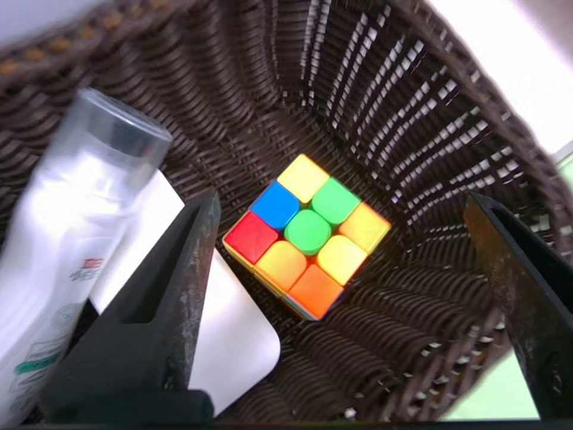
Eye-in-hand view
what's the gap in depth from point [388, 283] to point [15, 38]
1: 6.1 centimetres
2: 12.2 centimetres
3: 3.0 centimetres
4: 1.5 centimetres
1
From the camera's point of view, which is nearer: point [358, 325] or point [131, 31]?
1: point [358, 325]
2: point [131, 31]
2
From the camera, how far is point [483, 79]?
1: 16.4 centimetres
2: 10.0 centimetres
3: 6.1 centimetres
1
Estimate the distance between the camera and point [572, 407].
1: 15.1 centimetres
2: 7.0 centimetres
2
How far would I have to move to get from point [572, 407] to point [388, 283] in a straight line?
1: 8.2 centimetres
2: 43.8 centimetres
3: 14.3 centimetres
4: 25.1 centimetres
3
Would you say point [392, 30] lies more than 10 centimetres from where the camera is?
1: No
2: Yes
2
